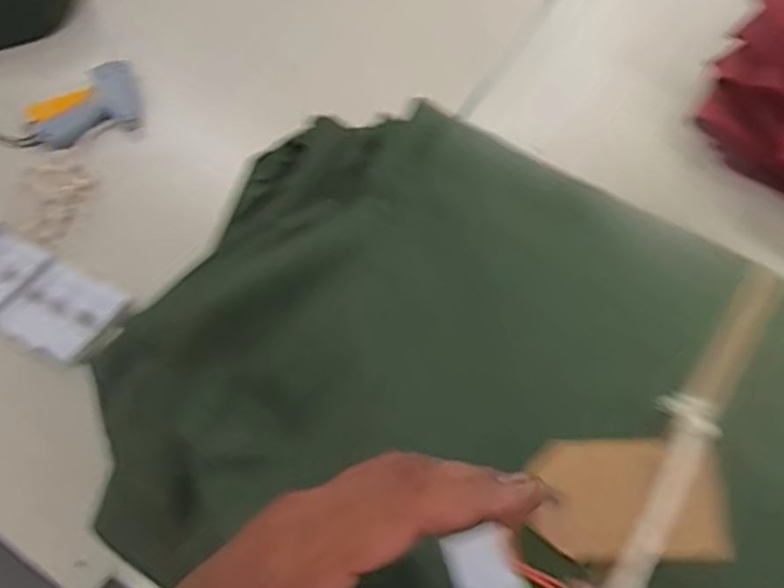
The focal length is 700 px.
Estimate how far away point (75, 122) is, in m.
0.795
